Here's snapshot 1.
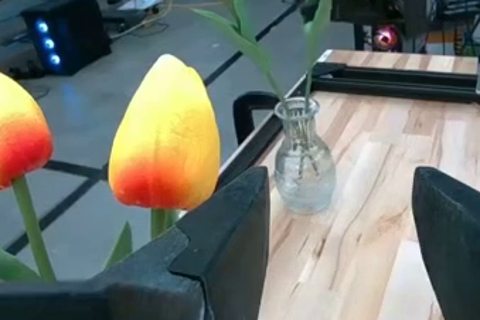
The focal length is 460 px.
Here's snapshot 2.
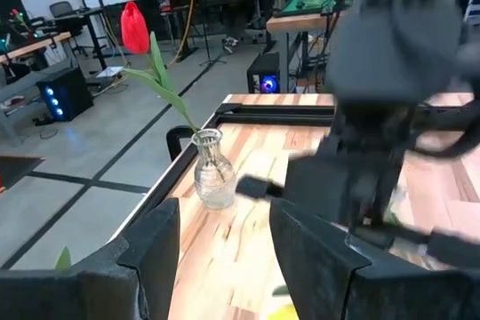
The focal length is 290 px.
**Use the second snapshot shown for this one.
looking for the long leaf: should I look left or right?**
Left

